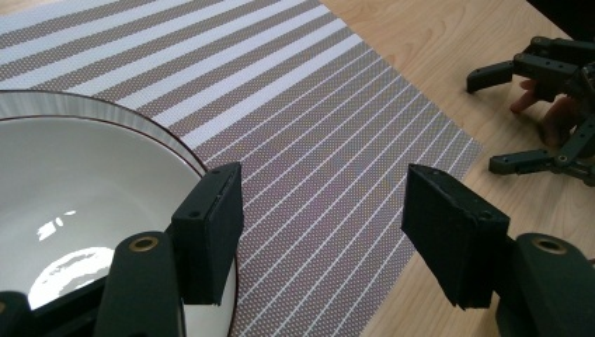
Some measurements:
Operator: quick q: the mat at 316,106 farther from cam than the plate at 86,174?
Robot: yep
Operator: What depth does the camera see the point at 303,164 at? No need to be exact. Answer in a sentence.
Robot: I'd estimate 21 centimetres.
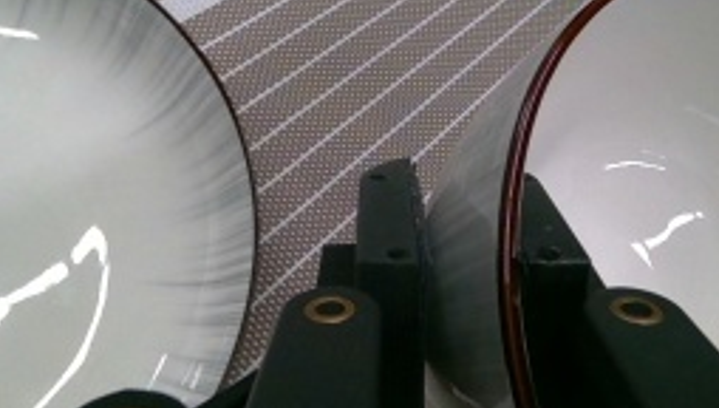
Operator: quick q: the point at 525,233 farther from cam than the point at 329,106?
Robot: nope
Operator: What depth does the camera see the point at 41,1 at? No need to be exact. Answer in a sentence.
Robot: I'd estimate 18 centimetres.
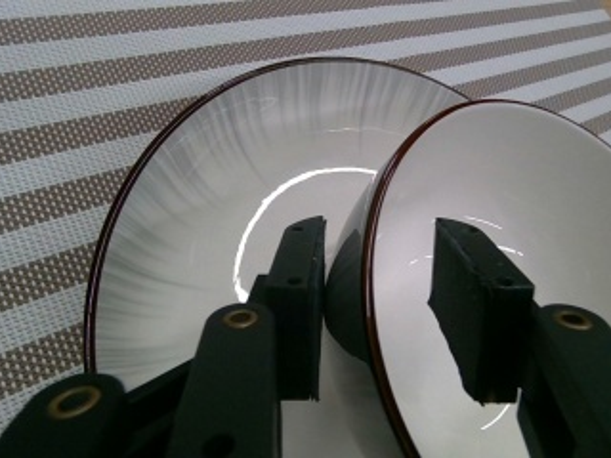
Operator: quick q: the point at 476,315 farther from cam than the point at 298,144?
Robot: nope
Operator: What depth does the camera see the point at 88,210 at? No need to be exact. Answer in a sentence.
Robot: I'd estimate 14 centimetres.
